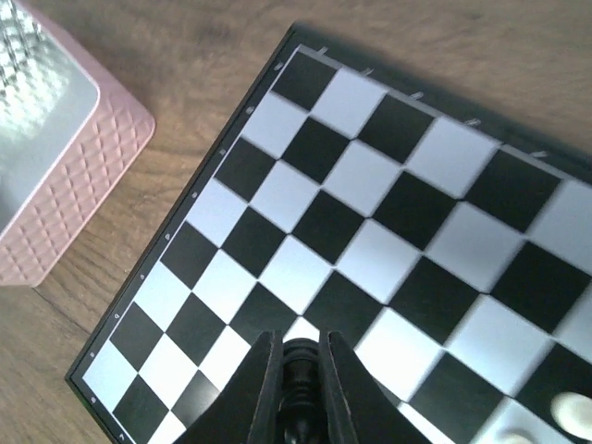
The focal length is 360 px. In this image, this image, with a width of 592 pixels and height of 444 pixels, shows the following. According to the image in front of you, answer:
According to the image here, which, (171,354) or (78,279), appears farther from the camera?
(78,279)

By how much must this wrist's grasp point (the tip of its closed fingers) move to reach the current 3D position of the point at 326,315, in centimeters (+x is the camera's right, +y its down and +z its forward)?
(1.5, 1.5, 9.3)

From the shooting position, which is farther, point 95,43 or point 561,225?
point 95,43

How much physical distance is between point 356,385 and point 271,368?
1.7 centimetres

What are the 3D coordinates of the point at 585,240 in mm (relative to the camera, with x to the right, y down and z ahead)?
(126, 8, 155)

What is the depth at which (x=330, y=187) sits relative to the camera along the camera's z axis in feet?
0.649

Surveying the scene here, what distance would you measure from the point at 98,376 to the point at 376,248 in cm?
19.6

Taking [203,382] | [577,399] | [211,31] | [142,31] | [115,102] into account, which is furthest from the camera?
[142,31]

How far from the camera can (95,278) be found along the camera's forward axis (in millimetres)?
267

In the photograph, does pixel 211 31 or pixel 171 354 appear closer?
pixel 171 354

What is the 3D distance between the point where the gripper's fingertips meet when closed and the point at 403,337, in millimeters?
96

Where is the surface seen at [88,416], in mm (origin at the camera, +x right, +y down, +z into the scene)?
(-144, 137, 250)

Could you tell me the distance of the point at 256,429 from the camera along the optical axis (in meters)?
0.054

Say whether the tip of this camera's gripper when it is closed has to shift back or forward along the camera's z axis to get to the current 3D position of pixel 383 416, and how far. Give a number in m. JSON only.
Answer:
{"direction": "back", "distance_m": 0.041}

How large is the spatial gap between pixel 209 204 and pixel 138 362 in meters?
0.108

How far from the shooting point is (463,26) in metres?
0.203

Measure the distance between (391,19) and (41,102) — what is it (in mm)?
298

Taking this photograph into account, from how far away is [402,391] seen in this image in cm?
17.0

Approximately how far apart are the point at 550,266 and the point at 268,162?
0.493 ft

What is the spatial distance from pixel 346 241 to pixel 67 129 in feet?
0.838

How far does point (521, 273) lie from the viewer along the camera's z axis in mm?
161

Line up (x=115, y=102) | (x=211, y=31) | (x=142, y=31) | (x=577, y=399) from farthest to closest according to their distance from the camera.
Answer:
1. (x=142, y=31)
2. (x=211, y=31)
3. (x=115, y=102)
4. (x=577, y=399)

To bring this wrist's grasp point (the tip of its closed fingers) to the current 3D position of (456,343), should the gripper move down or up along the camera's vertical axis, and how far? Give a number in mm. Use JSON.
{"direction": "down", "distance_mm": 22}

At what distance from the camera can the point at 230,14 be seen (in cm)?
26.1

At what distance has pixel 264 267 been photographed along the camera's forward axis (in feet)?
0.669

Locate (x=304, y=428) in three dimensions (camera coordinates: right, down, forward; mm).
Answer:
(2, 43, 74)

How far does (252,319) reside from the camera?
20.2cm
